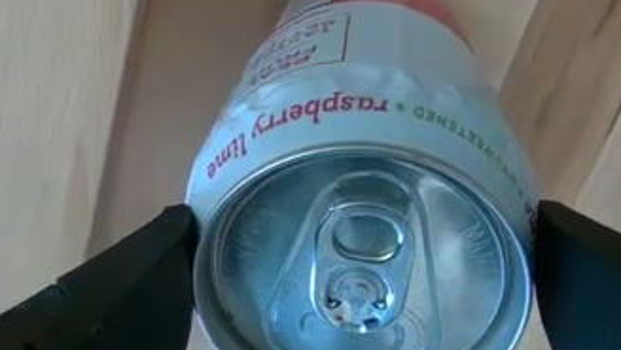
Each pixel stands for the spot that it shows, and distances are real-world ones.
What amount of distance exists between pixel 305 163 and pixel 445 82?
28 millimetres

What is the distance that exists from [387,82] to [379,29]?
25 mm

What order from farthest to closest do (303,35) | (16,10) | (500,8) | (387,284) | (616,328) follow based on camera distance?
(500,8) > (16,10) > (303,35) > (387,284) > (616,328)

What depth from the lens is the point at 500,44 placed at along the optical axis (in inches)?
8.18

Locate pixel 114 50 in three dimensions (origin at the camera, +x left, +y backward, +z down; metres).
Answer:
(0.054, -0.166, -0.034)

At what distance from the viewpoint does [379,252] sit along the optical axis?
0.332ft

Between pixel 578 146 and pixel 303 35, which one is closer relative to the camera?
pixel 303 35

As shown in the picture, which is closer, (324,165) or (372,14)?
(324,165)

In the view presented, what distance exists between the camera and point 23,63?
16.8 cm

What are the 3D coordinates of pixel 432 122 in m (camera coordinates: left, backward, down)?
(-0.019, -0.095, -0.008)

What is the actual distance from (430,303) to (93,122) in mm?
115

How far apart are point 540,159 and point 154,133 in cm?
14.2

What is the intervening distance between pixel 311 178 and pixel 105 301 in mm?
38

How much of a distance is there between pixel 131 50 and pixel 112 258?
10.1 centimetres

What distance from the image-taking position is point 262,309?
10.7 cm

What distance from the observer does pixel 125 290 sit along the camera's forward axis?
0.07 metres

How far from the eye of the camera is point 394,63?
0.10 metres

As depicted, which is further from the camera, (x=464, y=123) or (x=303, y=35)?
(x=303, y=35)

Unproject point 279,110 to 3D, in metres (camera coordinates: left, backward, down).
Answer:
(0.005, -0.099, -0.010)

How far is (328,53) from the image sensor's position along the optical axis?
10.9 centimetres

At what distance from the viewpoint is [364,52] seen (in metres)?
0.11

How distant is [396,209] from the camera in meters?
0.10

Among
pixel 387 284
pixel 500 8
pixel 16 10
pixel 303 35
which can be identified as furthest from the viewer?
pixel 500 8
